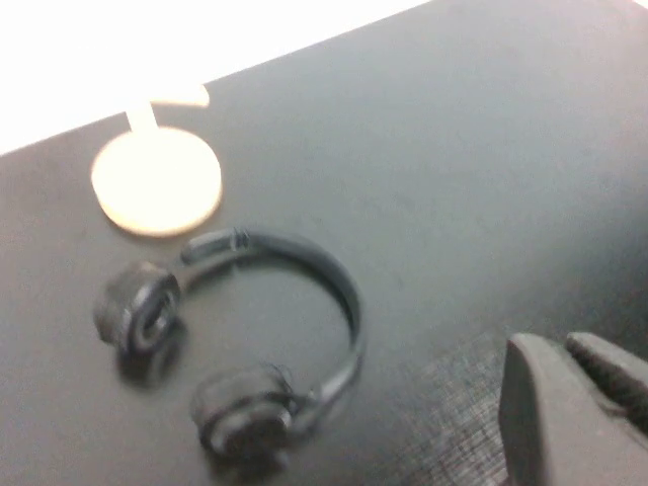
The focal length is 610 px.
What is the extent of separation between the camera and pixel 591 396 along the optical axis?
0.093 metres

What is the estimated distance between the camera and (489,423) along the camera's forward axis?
1.284 ft

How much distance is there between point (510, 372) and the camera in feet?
0.371

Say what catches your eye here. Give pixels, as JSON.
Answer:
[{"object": "headphones", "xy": [142, 309]}]

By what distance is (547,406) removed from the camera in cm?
9.0

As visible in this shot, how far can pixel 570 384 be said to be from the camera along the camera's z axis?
9.6cm

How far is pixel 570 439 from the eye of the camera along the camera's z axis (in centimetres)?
8.0

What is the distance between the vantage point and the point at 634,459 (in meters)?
0.075
